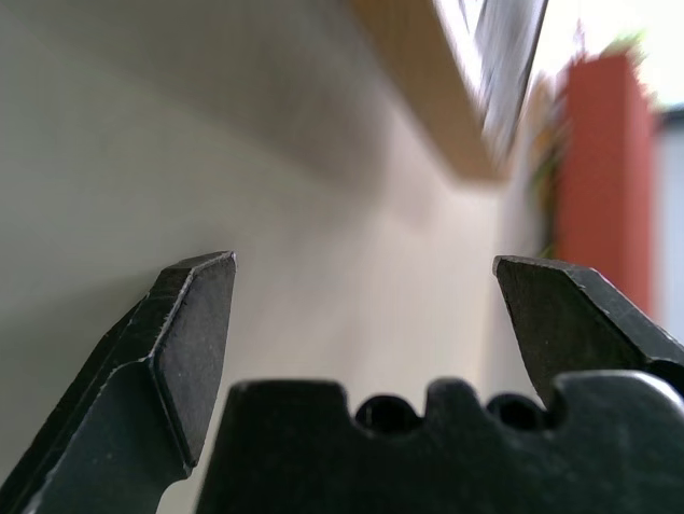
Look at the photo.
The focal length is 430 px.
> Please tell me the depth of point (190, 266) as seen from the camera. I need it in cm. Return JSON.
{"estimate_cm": 8.5}
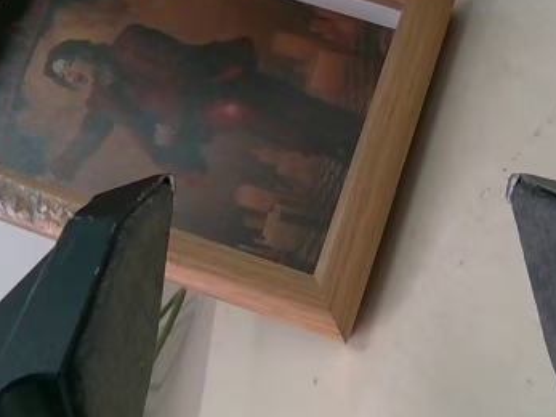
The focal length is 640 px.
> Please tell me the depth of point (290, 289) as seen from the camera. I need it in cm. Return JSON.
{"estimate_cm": 19.5}
